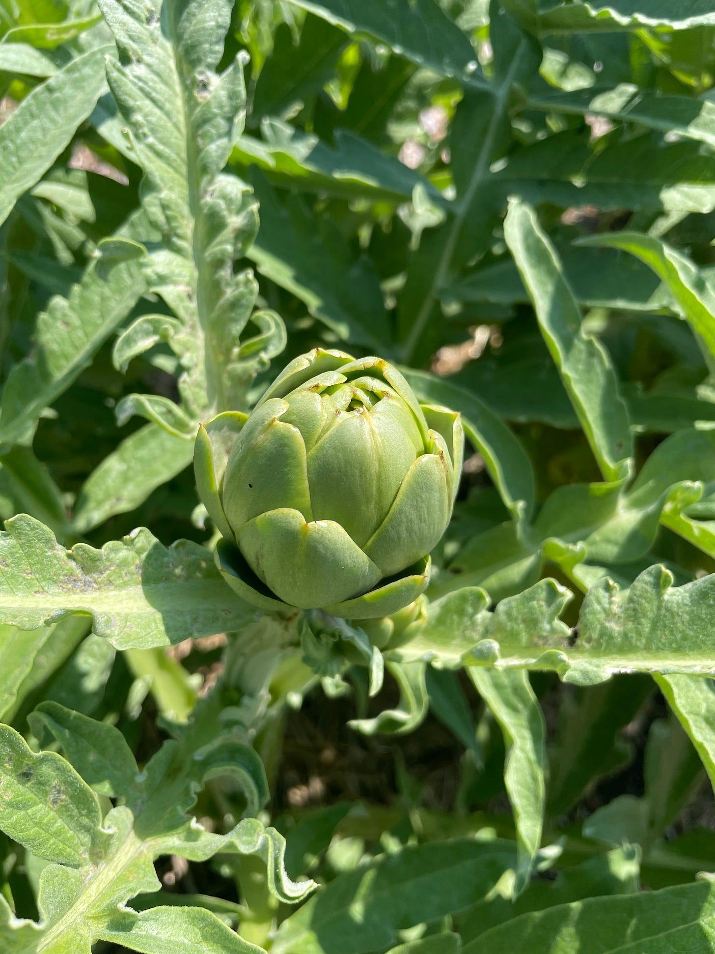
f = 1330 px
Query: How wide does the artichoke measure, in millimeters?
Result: Around 86mm
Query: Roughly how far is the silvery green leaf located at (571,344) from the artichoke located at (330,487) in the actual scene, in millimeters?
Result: Around 157mm
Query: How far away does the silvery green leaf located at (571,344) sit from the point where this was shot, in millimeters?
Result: Around 529mm
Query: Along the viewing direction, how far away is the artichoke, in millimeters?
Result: Around 416mm
